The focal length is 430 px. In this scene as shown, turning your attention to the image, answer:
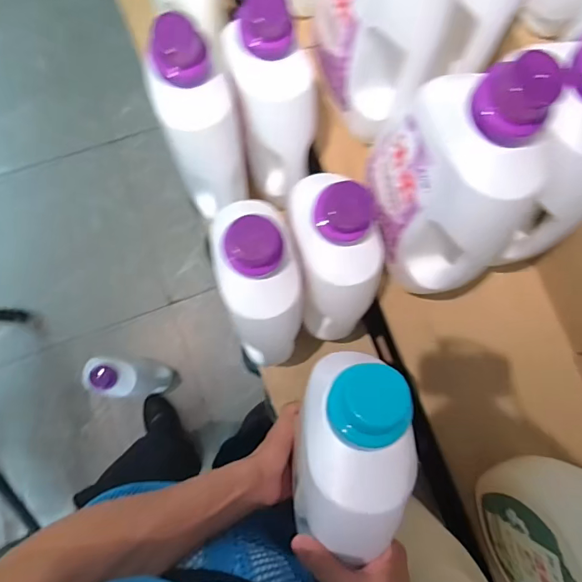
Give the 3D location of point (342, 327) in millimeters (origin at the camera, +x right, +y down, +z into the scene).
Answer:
(75, 53, 634)

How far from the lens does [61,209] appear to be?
58.29 inches

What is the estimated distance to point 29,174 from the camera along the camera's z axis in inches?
58.12

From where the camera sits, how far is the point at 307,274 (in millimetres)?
523

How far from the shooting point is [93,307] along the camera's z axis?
1443 mm

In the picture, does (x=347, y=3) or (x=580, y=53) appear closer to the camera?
(x=580, y=53)

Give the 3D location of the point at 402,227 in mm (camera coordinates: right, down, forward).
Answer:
(135, -77, 524)

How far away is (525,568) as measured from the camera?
1.705ft

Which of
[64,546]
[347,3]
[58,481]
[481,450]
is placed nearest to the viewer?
[64,546]

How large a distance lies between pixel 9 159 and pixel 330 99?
1.49m

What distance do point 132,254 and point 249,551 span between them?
122.0 cm

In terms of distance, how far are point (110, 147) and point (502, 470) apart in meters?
1.45

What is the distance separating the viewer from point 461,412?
0.62 meters

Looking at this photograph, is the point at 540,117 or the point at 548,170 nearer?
the point at 540,117

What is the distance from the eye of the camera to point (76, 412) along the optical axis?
4.561 feet

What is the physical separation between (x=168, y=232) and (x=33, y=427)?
75.6cm

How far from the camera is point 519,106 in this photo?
35.4 centimetres

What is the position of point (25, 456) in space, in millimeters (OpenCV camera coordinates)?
(-830, 519, 1359)

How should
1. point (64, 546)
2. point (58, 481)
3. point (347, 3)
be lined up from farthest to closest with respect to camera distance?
point (58, 481)
point (347, 3)
point (64, 546)

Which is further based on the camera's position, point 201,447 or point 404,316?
point 201,447

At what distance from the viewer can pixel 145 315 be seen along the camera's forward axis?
1.47 meters

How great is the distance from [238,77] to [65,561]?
1.720 ft

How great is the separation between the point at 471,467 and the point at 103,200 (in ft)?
4.47
